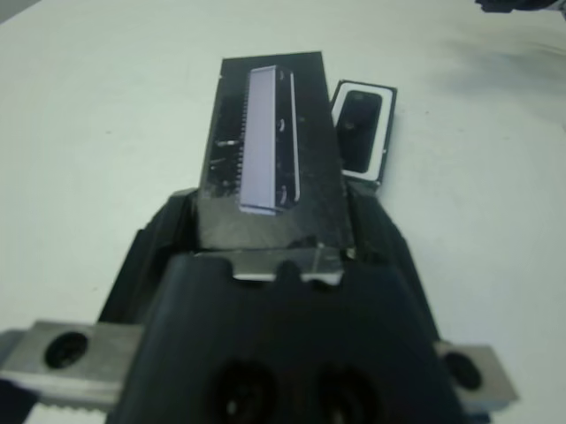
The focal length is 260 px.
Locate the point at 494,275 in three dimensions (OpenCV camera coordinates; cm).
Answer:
(13.7, 3.7, 15.5)

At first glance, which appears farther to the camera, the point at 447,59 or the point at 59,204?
the point at 447,59

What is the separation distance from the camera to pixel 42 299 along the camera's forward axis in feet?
0.532

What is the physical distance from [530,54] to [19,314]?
20.56 inches

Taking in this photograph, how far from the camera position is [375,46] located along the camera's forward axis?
0.298 meters

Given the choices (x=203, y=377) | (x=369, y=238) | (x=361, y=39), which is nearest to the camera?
(x=203, y=377)

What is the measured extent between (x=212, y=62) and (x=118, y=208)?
20.1 centimetres

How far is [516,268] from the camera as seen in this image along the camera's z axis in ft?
0.511

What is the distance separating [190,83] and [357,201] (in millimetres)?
254

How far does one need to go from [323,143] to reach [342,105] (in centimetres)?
13.3

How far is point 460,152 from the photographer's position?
0.208 meters

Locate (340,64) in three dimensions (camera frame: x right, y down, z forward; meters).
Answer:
(0.079, -0.161, 0.282)

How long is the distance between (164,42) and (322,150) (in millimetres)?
324

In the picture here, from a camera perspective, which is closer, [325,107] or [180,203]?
[180,203]

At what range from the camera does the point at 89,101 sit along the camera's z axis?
0.268 meters

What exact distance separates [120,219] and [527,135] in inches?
13.13

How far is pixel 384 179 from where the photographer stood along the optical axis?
7.82 inches

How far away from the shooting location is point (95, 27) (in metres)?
0.350

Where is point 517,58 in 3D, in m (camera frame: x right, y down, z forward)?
(0.274, -0.169, 0.274)

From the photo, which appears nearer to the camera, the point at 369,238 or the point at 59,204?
the point at 369,238

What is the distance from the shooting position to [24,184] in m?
0.214

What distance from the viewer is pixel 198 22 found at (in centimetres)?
34.4

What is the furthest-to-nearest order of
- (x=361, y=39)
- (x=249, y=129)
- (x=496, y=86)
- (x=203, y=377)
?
(x=361, y=39), (x=496, y=86), (x=249, y=129), (x=203, y=377)
